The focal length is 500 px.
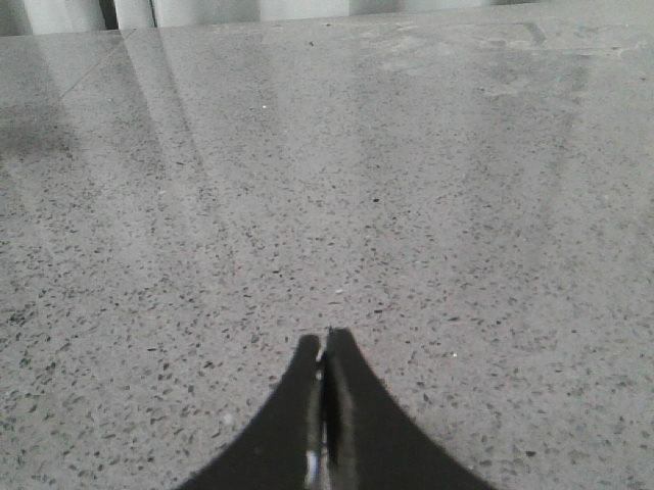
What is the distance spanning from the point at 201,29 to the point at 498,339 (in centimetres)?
52.4

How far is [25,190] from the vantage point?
0.961 feet

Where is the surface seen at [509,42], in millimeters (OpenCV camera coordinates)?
(176, -181, 481)

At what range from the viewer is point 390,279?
213 mm

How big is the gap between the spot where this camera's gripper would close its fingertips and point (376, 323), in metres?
0.08

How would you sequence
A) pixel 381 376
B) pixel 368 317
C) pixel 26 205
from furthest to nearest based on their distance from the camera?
pixel 26 205 → pixel 368 317 → pixel 381 376

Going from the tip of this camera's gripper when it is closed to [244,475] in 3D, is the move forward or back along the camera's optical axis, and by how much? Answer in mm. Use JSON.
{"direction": "back", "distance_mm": 52}

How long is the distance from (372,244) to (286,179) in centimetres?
7.9

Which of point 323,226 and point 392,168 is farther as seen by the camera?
point 392,168

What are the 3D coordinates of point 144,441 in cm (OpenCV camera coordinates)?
(-5.5, 6.5, 15.7)

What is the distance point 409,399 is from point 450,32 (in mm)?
455

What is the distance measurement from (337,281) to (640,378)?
112 millimetres

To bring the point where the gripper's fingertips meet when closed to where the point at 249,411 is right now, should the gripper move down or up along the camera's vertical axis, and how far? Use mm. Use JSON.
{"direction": "down", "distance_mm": 26}

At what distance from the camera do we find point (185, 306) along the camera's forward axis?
0.675ft

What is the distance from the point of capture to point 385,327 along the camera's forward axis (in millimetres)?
191

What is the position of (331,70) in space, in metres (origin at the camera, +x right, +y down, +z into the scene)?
(0.007, -0.142, 0.441)

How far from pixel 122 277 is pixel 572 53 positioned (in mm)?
416

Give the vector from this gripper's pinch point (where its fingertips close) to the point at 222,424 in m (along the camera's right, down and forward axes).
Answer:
(-0.035, 0.029, 0.044)

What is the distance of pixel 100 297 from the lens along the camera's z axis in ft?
0.70

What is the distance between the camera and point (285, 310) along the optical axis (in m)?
0.20

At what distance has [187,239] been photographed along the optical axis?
0.24m

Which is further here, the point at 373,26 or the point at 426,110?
the point at 373,26

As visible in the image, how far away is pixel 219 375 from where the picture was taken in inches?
6.94

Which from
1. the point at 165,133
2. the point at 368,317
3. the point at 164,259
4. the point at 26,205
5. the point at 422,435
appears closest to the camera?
the point at 422,435

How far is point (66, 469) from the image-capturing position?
15.1 cm

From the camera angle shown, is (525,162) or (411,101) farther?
(411,101)

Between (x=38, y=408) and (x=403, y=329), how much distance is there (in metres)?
0.13
